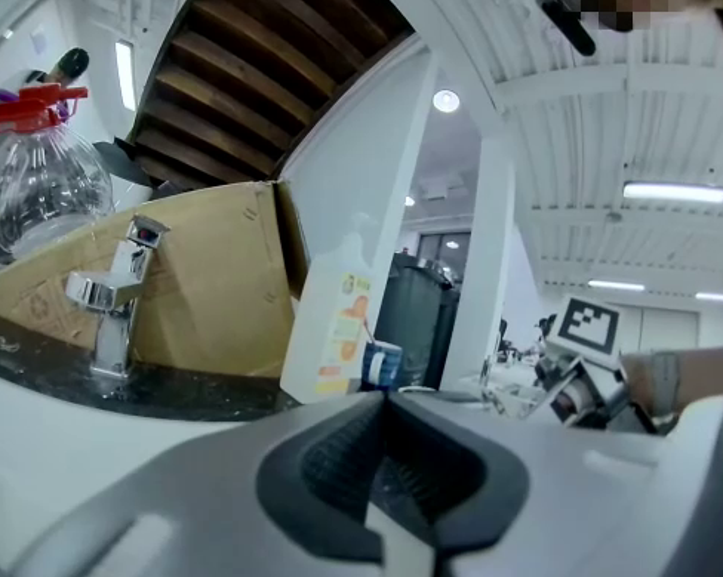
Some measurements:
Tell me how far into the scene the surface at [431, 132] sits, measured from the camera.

approximately 318.0 centimetres

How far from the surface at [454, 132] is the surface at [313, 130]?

approximately 282.8 centimetres

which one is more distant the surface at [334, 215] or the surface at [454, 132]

the surface at [454, 132]

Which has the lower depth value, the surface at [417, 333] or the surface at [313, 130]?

the surface at [417, 333]

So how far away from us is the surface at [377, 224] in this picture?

approximately 85.2 centimetres

